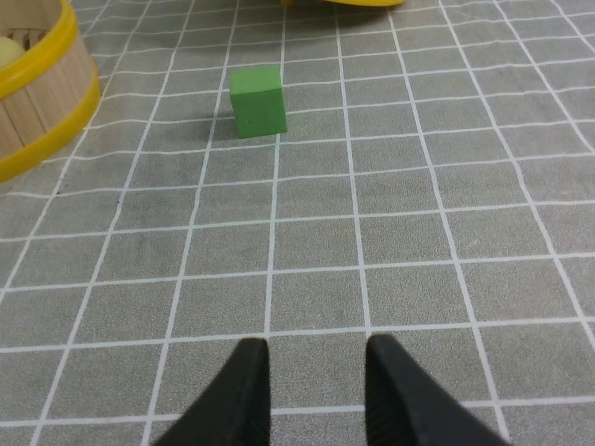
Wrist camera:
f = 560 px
Operator: Which is closer to the camera if you compare point (524, 149) and point (525, 358)? Use a full sentence.
Robot: Between point (524, 149) and point (525, 358), the lens is nearest to point (525, 358).
Operator: Say the depth of point (223, 167). Use centimeters. Use a full sentence.
Robot: The z-distance from the camera to point (223, 167) is 38.0 cm.
Operator: What depth would a depth sensor at the camera report for point (6, 220)? Use centimeters. Use a full sentence.
Robot: The photo places point (6, 220) at a depth of 35.6 cm.
